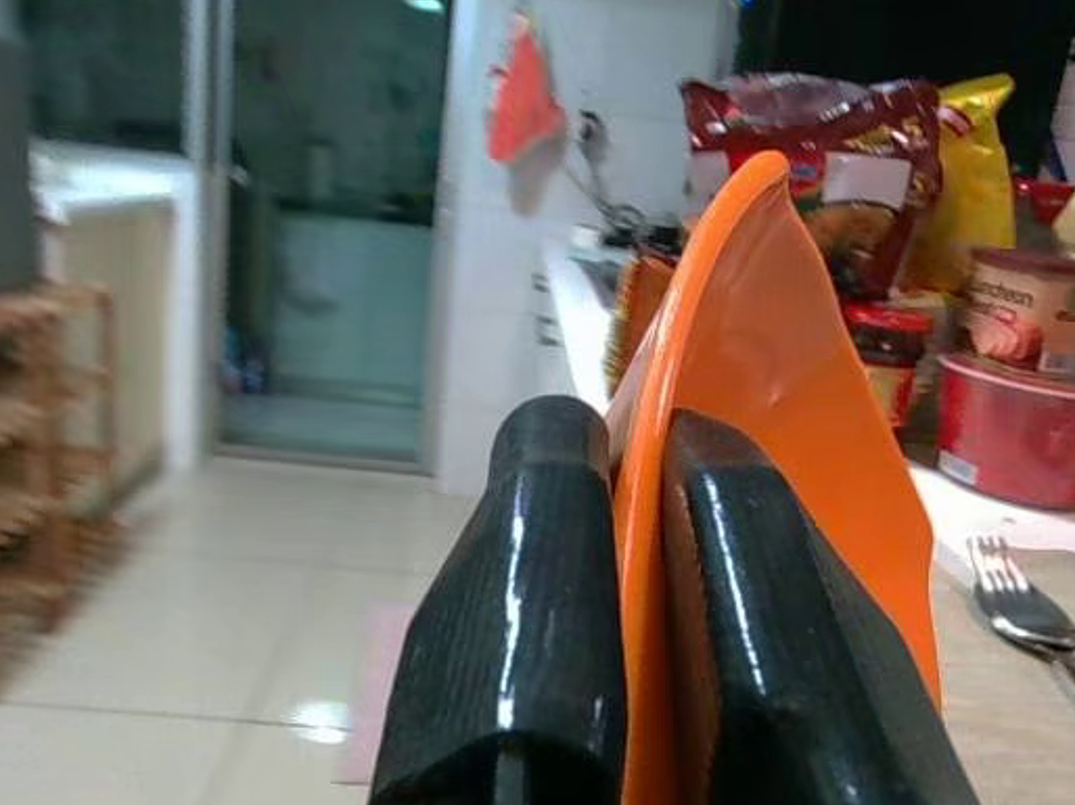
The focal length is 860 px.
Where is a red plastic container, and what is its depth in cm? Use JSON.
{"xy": [1023, 438], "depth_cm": 56.2}
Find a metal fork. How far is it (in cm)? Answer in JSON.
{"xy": [1023, 615], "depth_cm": 39.7}
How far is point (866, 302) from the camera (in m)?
0.669
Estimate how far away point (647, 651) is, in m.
0.073
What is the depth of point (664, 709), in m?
0.072
